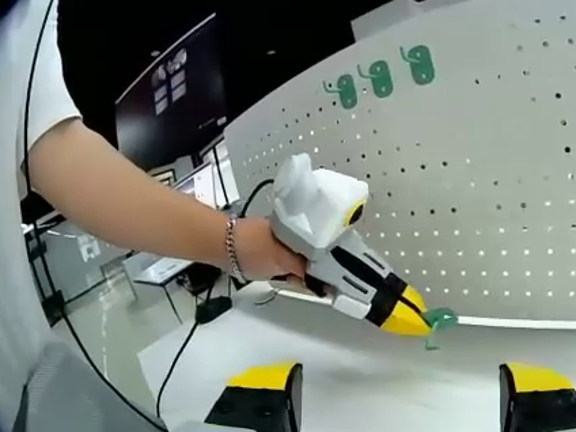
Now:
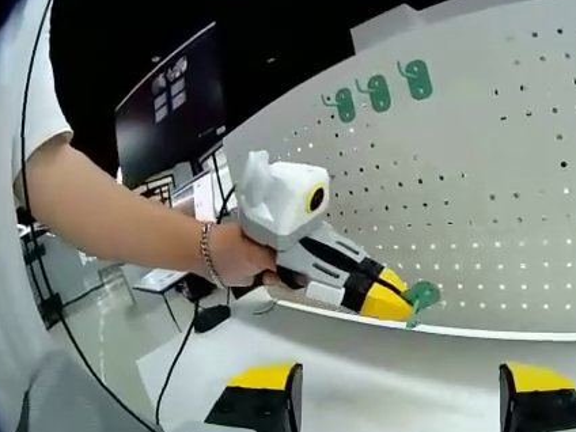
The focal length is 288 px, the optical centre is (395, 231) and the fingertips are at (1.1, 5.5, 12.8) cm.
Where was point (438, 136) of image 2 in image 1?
[441, 121]
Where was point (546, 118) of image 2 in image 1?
[550, 104]
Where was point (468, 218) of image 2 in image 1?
[471, 204]
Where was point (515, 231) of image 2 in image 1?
[519, 217]
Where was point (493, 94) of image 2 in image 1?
[496, 79]
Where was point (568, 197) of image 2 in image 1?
[572, 183]
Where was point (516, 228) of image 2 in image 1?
[520, 214]
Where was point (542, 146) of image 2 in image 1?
[546, 131]
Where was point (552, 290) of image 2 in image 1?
[556, 277]
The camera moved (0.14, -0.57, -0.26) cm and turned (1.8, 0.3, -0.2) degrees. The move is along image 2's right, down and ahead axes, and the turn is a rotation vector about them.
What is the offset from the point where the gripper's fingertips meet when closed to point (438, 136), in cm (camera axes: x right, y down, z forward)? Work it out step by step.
In image 1: (441, 121)
Lens distortion: small
Without the rotation = (441, 121) rotated by (-1.8, -0.3, 0.2) degrees = (439, 131)
Shift in y = 131 - 136 = -5 px, too small to triangulate
Depth by eye ≈ 28.9 cm
Right of the camera ≈ 4.5 cm
Down from the camera ≈ -10.0 cm
Offset = (right, down, depth) - fingertips = (4.5, -10.0, 28.9) - (1.1, 5.5, 12.8) = (3.4, -15.5, 16.1) cm
Would closing now pinch that exact spot? no
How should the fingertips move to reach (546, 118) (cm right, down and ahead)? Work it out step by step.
In image 1: (550, 104)
Lens distortion: too large to triangulate
Depth by eye ≈ 22.8 cm
Right of the camera ≈ 14.2 cm
Down from the camera ≈ -10.6 cm
Offset = (right, down, depth) - fingertips = (14.2, -10.6, 22.8) - (1.1, 5.5, 12.8) = (13.1, -16.1, 10.0) cm
Would closing now pinch that exact spot? no
